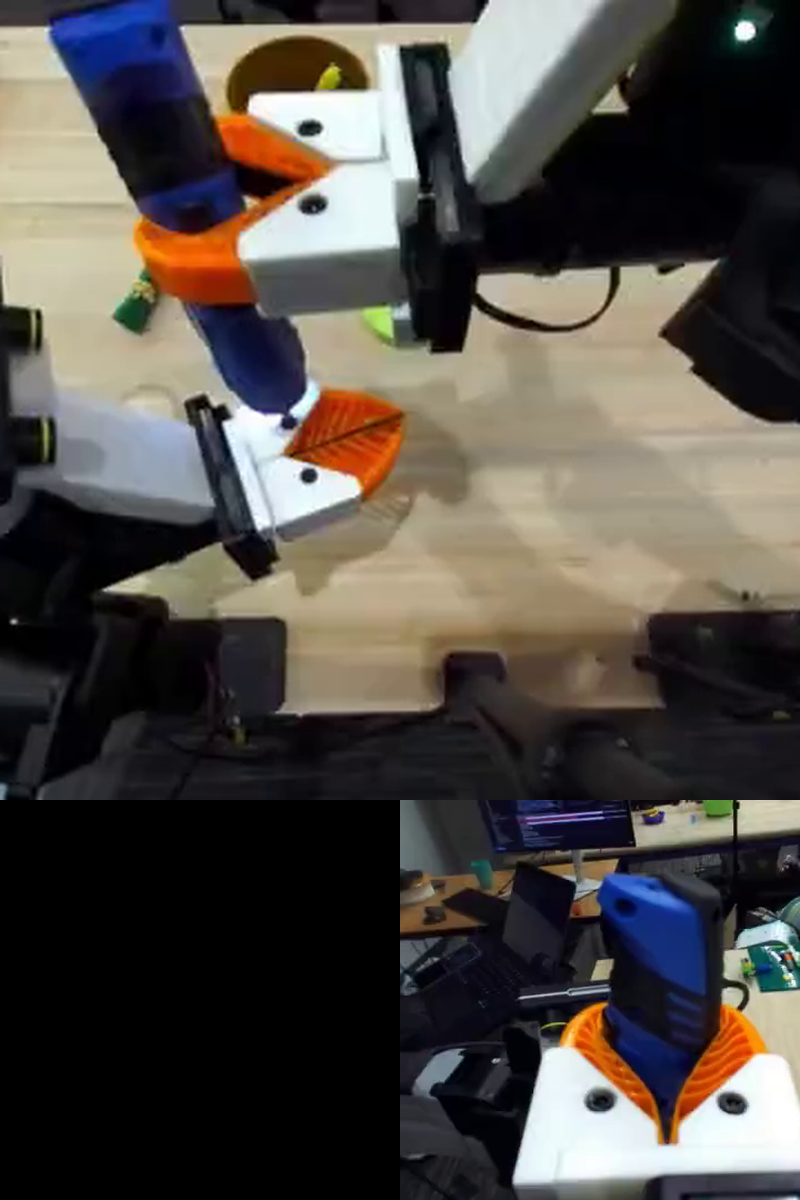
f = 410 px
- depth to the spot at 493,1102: 37 centimeters
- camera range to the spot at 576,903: 157 centimeters
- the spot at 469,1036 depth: 82 centimeters
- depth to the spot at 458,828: 348 centimeters
